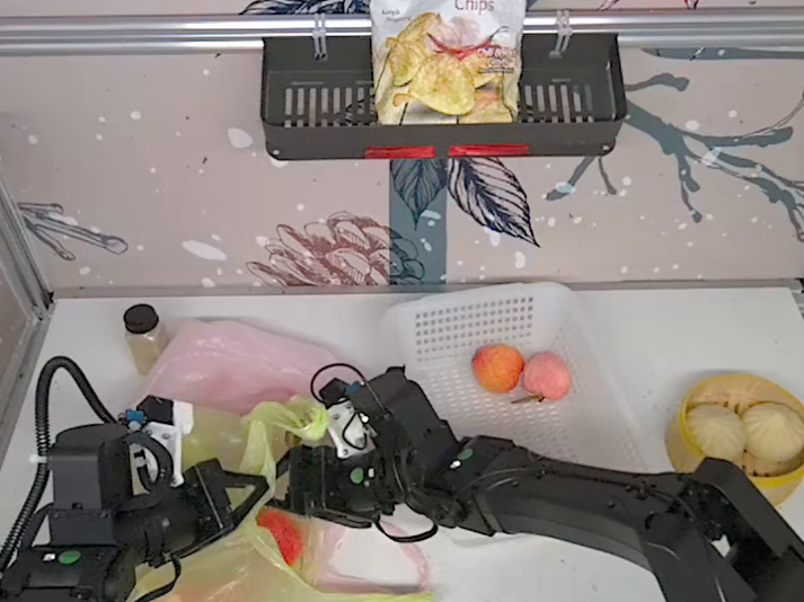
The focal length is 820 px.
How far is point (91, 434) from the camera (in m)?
0.68
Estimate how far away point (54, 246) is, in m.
1.22
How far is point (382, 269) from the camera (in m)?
1.26
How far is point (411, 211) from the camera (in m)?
1.20
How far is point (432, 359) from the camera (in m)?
1.12
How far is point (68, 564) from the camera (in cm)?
60.7
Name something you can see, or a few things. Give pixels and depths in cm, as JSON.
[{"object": "pale spice jar black lid", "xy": [141, 320], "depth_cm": 106.8}, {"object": "white perforated plastic basket", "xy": [435, 332], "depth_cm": 110.3}]
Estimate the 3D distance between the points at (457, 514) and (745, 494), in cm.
24.1
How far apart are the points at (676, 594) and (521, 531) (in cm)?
15.6
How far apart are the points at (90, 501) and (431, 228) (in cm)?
71.4
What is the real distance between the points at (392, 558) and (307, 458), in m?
0.21
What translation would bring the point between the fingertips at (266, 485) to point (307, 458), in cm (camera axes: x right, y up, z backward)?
4.2, 2.8, 0.8
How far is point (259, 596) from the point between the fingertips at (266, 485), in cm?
10.8
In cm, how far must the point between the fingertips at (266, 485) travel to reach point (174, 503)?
12.2
